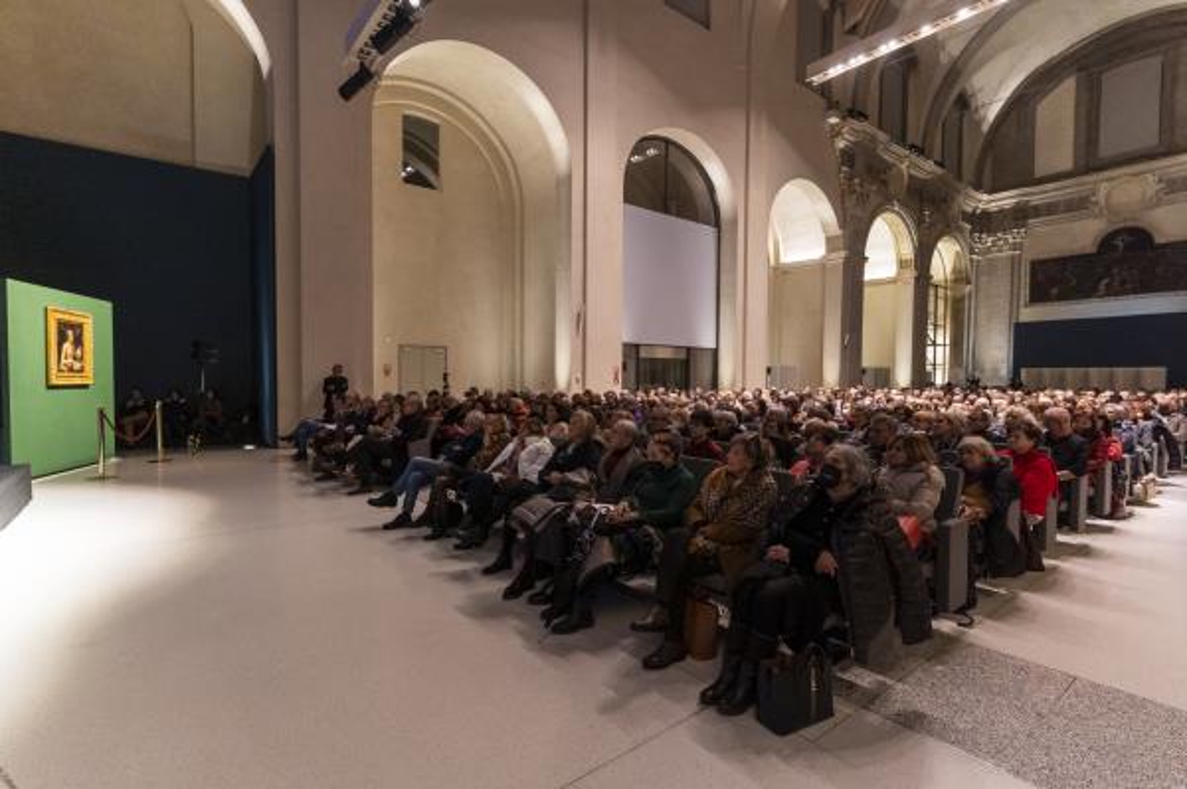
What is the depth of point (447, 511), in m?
5.504
